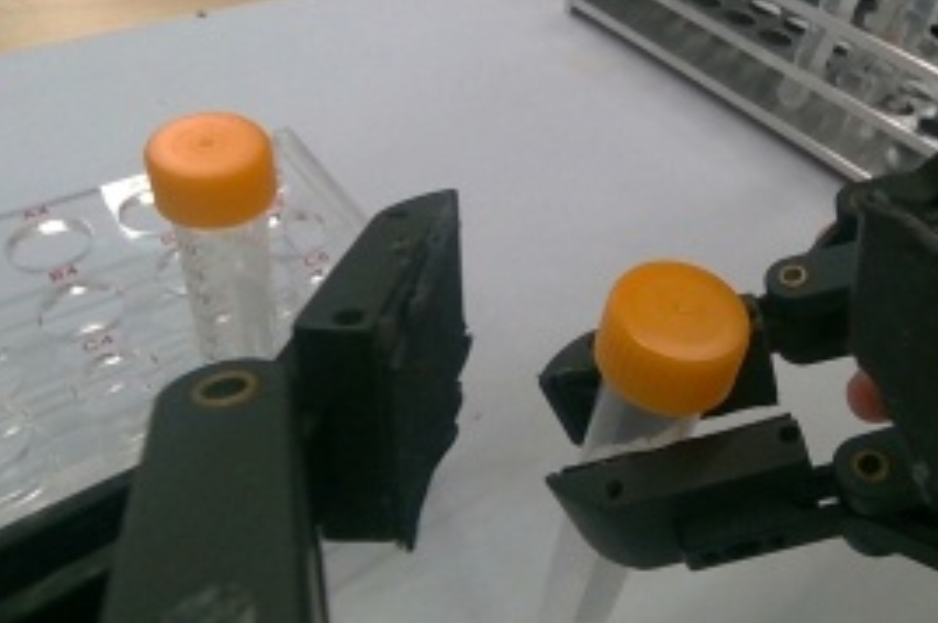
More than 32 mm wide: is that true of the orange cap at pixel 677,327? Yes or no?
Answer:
no
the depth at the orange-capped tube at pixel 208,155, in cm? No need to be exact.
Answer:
13 cm
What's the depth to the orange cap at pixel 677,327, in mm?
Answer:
109 mm
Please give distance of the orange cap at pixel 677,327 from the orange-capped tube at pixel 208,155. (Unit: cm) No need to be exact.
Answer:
9 cm
